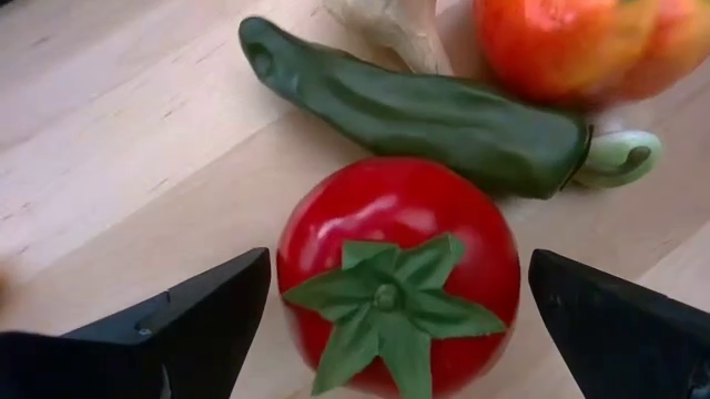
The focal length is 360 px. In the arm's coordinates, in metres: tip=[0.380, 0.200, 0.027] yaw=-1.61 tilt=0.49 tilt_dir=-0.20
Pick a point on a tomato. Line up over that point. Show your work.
Tomato: at (396, 269)
Spot straight below the gripper: (391, 266)
Offset right in the picture ≈ -0.004 m
Offset up in the picture ≈ 0.000 m
Picture right, in the arm's axes = (cos(yaw), sin(yaw)) = (cos(-1.61), sin(-1.61)) = (-0.039, -0.999)
Picture up, in the arm's axes = (-sin(yaw), cos(yaw)) = (0.999, -0.039)
Move = offset right × picture right + offset up × picture up = -0.004 × (-0.039, -0.999) + 0.000 × (0.999, -0.039) = (0.000, 0.004) m
Goal = tip + move = (0.380, 0.200) + (0.000, 0.004) = (0.380, 0.204) m
Distance to move = √(0.000² + 0.004²) = 0.004 m
Lined up before the move (within 0.02 m)? 0.004 < 0.02, so yes
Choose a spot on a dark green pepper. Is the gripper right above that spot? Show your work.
Dark green pepper: at (416, 111)
Spot straight below the gripper: (391, 266)
Offset right in the picture ≈ 0.008 m
Offset up in the picture ≈ 0.049 m
Picture right, in the arm's axes = (cos(yaw), sin(yaw)) = (cos(-1.61), sin(-1.61)) = (-0.039, -0.999)
Picture up, in the arm's axes = (-sin(yaw), cos(yaw)) = (0.999, -0.039)
Move = offset right × picture right + offset up × picture up = 0.008 × (-0.039, -0.999) + 0.049 × (0.999, -0.039) = (0.049, -0.010) m
Goal = tip + move = (0.380, 0.200) + (0.049, -0.010) = (0.429, 0.190) m
Distance to move = √(0.049² + (-0.010)²) = 0.050 m
Lined up (within 0.02 m)? 0.050 ≥ 0.02, so no
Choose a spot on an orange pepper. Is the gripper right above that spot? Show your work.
Orange pepper: at (571, 44)
Spot straight below the gripper: (391, 266)
Offset right in the picture ≈ 0.051 m
Offset up in the picture ≈ 0.064 m
Picture right, in the arm's axes = (cos(yaw), sin(yaw)) = (cos(-1.61), sin(-1.61)) = (-0.039, -0.999)
Picture up, in the arm's axes = (-sin(yaw), cos(yaw)) = (0.999, -0.039)
Move = offset right × picture right + offset up × picture up = 0.051 × (-0.039, -0.999) + 0.064 × (0.999, -0.039) = (0.062, -0.053) m
Goal = tip + move = (0.380, 0.200) + (0.062, -0.053) = (0.442, 0.147) m
Distance to move = √(0.062² + (-0.053)²) = 0.082 m
Lined up (within 0.02 m)? 0.082 ≥ 0.02, so no
